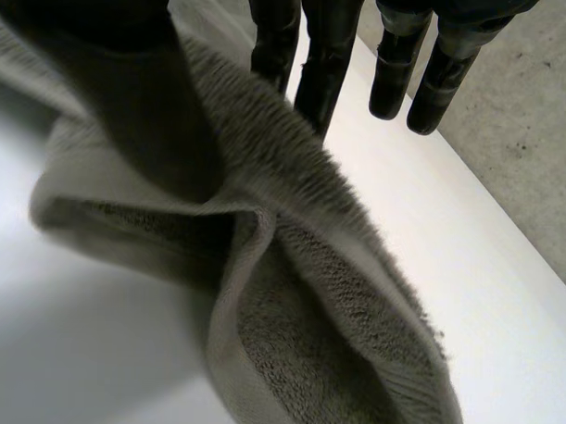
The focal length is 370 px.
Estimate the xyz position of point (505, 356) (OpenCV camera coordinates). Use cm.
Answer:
(21.3, 13.9, 34.9)

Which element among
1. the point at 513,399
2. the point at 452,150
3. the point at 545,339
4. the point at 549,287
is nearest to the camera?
the point at 513,399

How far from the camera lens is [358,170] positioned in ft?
1.257

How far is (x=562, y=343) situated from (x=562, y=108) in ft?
1.046

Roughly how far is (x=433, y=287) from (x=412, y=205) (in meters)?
0.101

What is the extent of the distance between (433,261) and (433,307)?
57 mm

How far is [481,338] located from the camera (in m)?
0.344

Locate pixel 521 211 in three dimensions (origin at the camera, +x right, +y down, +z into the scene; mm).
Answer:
(368, -1, 562)

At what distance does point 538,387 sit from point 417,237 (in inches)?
7.07

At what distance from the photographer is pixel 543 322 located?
428 mm

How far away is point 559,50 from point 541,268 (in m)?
0.306

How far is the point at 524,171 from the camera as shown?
55.1 centimetres

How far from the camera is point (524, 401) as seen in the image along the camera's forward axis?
1.071ft

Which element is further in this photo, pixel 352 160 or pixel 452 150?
pixel 452 150

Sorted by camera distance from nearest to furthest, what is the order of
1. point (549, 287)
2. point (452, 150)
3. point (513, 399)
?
point (513, 399), point (549, 287), point (452, 150)

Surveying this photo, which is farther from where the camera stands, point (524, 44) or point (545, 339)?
point (524, 44)

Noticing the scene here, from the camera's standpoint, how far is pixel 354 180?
1.208 ft

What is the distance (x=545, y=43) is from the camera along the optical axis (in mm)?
514

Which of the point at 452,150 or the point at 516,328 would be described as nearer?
the point at 516,328

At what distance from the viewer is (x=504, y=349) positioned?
35.3 cm

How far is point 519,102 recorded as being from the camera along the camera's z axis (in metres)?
0.543

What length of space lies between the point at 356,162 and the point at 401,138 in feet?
0.486

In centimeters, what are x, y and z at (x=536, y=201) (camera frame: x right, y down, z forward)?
(38.2, -1.6, 54.7)
